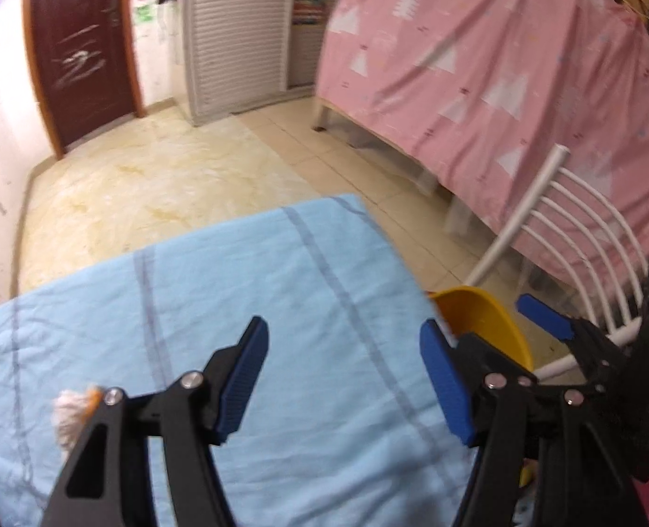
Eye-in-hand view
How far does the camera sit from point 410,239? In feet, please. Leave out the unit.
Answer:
4.3
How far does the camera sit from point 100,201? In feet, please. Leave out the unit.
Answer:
4.2
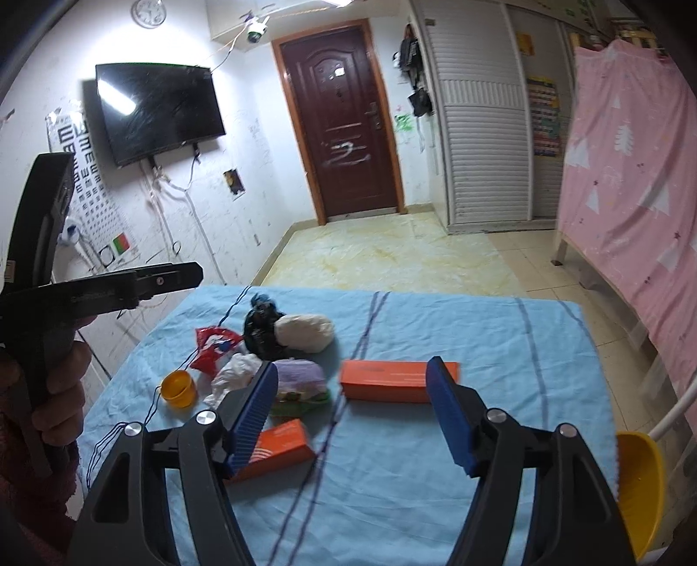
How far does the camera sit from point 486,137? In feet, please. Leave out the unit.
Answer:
4.9
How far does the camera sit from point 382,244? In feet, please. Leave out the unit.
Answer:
6.9
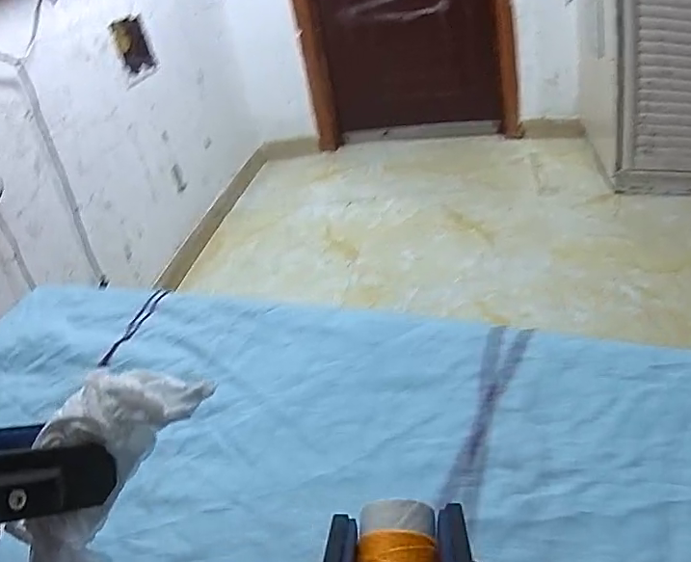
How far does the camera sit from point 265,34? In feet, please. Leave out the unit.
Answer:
8.0
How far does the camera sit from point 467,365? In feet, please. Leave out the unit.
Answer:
0.8
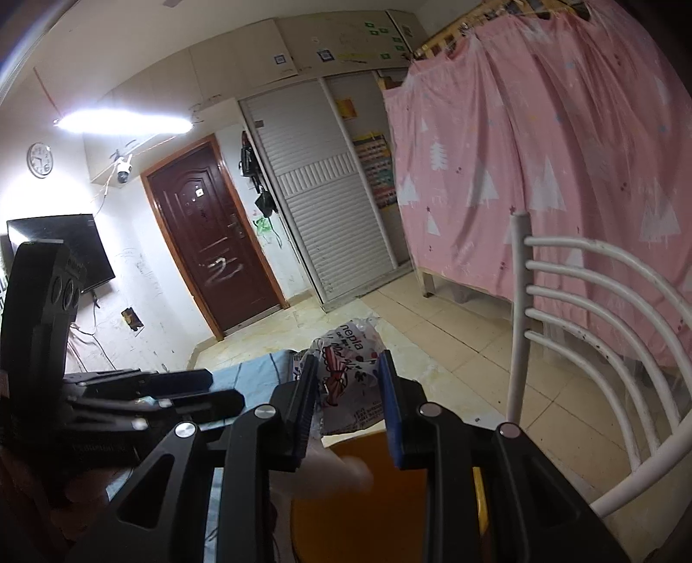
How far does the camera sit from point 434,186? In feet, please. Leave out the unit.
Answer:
4.5
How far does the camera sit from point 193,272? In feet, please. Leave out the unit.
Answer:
8.0
